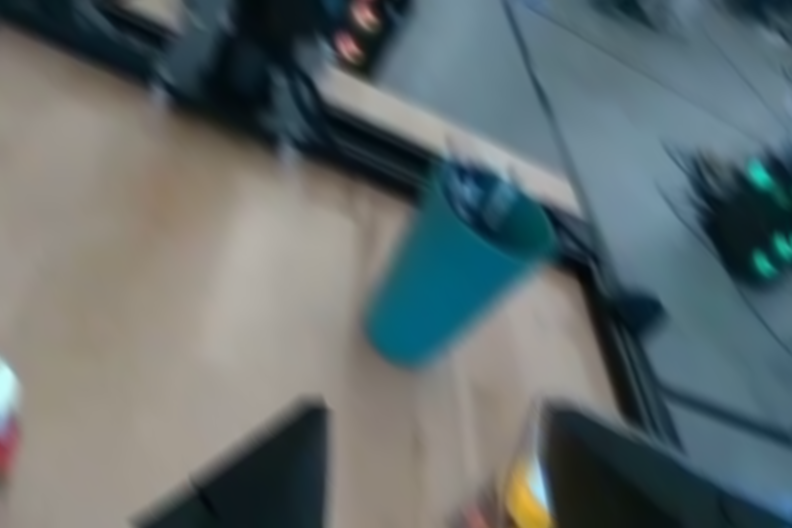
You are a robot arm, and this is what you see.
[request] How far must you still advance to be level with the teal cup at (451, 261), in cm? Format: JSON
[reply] {"estimate_cm": 27.6}
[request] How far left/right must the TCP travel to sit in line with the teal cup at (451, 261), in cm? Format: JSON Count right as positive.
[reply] {"right_cm": 2.9}
